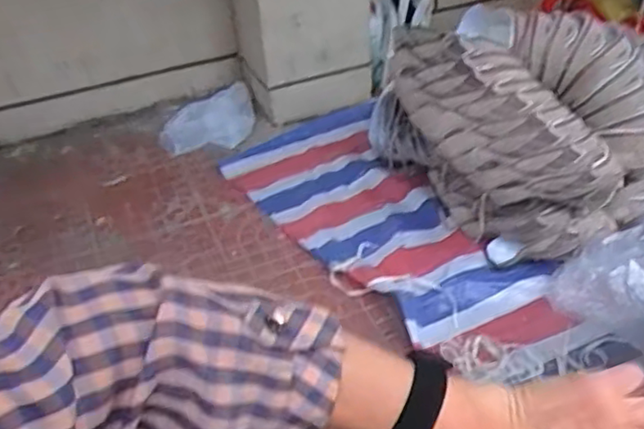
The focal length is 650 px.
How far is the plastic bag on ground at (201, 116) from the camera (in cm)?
176.6
